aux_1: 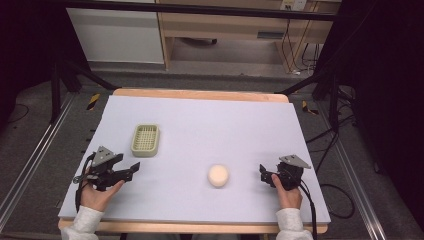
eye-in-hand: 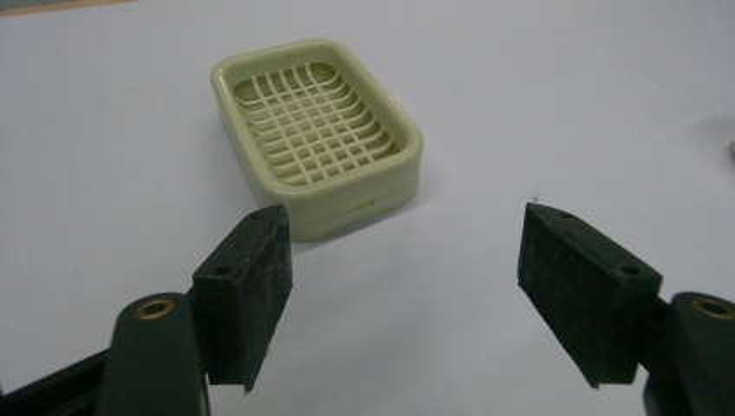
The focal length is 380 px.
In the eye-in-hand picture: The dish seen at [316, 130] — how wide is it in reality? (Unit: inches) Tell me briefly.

roughly 3.3 inches

